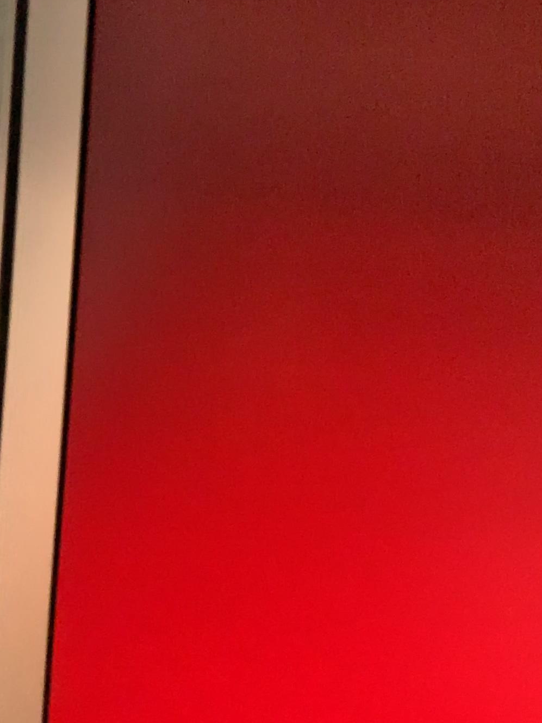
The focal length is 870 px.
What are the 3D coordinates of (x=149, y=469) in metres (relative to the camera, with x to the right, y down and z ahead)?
(-0.10, 0.09, 0.73)

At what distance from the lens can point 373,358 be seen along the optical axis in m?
0.75

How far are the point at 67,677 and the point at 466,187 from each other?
0.54 meters

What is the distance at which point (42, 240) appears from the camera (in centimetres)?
70

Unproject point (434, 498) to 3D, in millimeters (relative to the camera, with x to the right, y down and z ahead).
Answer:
(141, 118, 770)

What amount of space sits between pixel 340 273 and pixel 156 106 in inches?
8.3

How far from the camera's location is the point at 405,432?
76 cm

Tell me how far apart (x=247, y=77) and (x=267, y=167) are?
0.25 feet

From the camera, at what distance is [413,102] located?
0.74 m

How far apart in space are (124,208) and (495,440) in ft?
1.24

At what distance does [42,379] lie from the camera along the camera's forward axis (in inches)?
28.0

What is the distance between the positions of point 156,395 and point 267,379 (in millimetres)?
95

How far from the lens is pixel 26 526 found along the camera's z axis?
717 millimetres

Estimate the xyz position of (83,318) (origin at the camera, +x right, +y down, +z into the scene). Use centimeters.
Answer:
(-16, -4, 71)

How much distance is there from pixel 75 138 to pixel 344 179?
0.23 meters

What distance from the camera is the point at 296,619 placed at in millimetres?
761

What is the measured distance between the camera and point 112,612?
738mm

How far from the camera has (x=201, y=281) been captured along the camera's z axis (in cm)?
73
